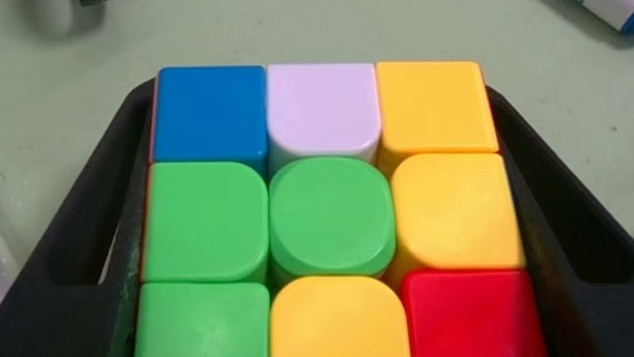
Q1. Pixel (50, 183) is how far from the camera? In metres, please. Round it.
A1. about 0.15 m

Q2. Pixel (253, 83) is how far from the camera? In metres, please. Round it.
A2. about 0.10 m

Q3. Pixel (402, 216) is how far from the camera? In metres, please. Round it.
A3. about 0.09 m

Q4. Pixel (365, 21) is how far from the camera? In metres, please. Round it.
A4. about 0.18 m

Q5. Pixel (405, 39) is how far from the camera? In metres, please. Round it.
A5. about 0.18 m

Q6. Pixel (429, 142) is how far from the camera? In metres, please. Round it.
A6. about 0.09 m

